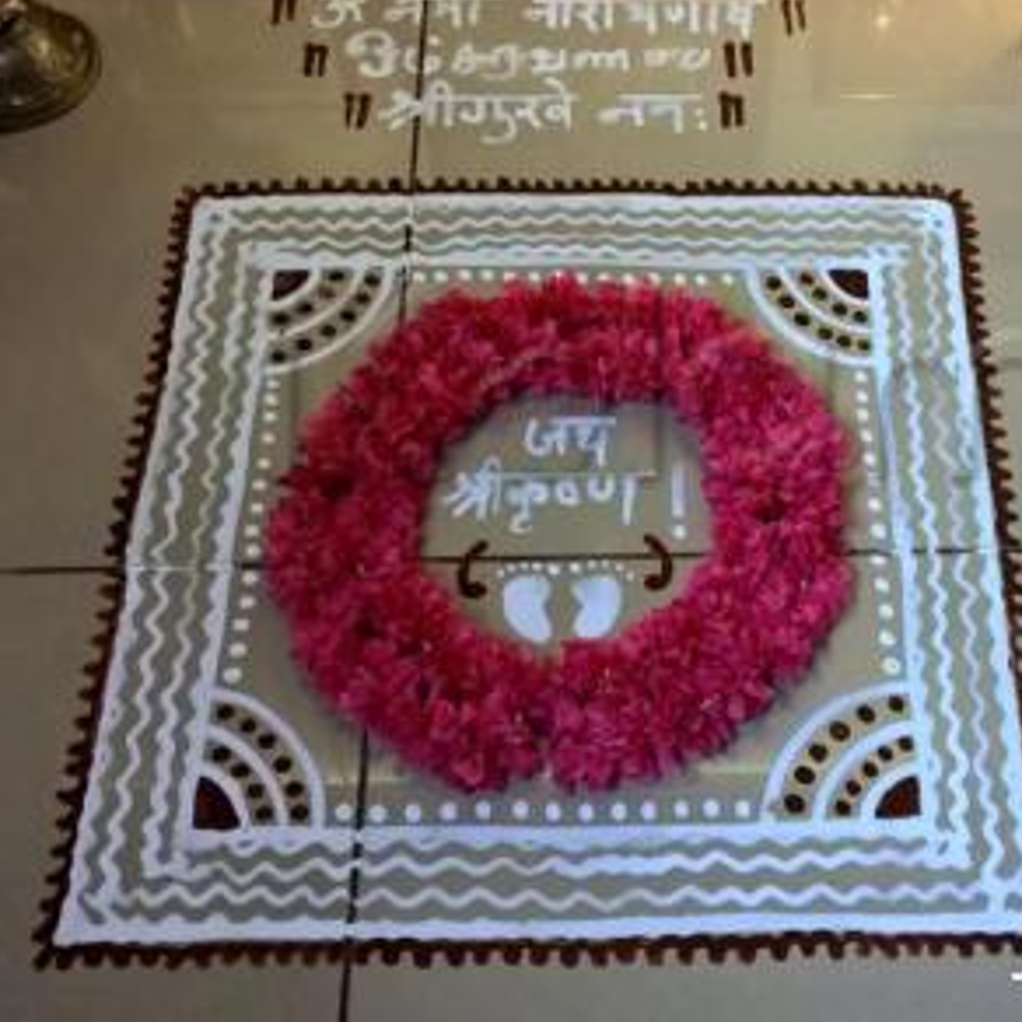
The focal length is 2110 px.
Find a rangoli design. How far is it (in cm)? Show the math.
Location: (561, 586)
Edge pixels: (106, 642), (1009, 558)
Size in pixels = √((1009 − 106)² + (642 − 558)²) = 907 px
Actual size ≈ 59.0 cm
Distance from the camera = focal length × actual size ÷ size in pixels = 2110 × 59.0 ÷ 907 = 137.3 cm
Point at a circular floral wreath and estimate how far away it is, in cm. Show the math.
Location: (610, 677)
Edge pixels: (274, 593), (841, 481)
Size in pixels = √((841 − 274)² + (593 − 481)²) = 578 px
Actual size ≈ 37.6 cm
Distance from the camera = focal length × actual size ÷ size in pixels = 2110 × 37.6 ÷ 578 = 137.3 cm
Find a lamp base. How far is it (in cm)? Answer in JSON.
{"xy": [5, 54], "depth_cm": 159.2}
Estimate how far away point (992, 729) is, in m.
1.341
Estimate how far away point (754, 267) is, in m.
1.538
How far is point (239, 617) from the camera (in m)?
1.374
